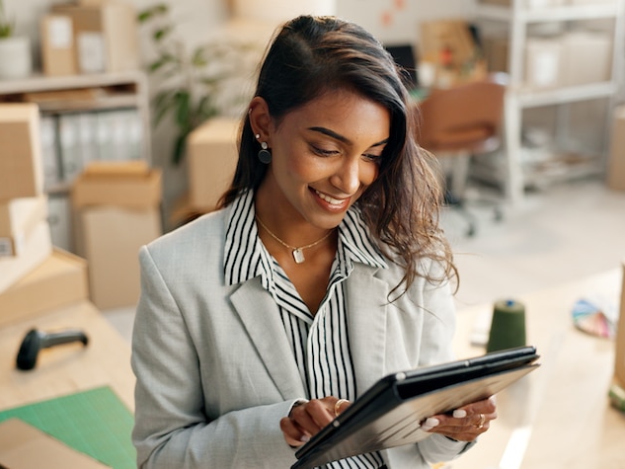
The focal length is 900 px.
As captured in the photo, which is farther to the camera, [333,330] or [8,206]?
[8,206]

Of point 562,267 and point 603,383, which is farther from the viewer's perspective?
point 562,267

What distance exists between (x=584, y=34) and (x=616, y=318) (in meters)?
3.75

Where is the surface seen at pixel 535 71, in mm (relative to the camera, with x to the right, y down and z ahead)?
(1291, -943, 5166)

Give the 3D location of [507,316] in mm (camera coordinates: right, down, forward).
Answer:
(434, 183, 1994)

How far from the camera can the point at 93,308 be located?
2575 mm

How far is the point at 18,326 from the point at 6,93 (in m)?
1.95

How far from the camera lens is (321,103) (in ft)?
4.40

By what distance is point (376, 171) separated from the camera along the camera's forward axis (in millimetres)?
1420

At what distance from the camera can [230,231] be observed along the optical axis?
1485mm

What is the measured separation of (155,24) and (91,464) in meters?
3.17

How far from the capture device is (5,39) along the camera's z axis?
4.02 m

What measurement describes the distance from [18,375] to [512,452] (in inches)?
46.9

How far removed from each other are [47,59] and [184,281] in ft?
9.77

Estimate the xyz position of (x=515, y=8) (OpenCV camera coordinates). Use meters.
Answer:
(1.14, -1.27, 5.02)

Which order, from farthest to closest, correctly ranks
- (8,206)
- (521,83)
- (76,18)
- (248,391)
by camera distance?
(521,83) > (76,18) > (8,206) > (248,391)

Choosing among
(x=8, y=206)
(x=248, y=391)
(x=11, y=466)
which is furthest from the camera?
(x=8, y=206)

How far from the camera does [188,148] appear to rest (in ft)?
13.7

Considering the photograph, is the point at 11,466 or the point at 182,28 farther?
the point at 182,28

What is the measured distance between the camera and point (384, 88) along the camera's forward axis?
4.43 ft

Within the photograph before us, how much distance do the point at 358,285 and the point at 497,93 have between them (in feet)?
10.6

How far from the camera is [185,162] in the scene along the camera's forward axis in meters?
4.88

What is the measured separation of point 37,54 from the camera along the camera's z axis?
4.34 m
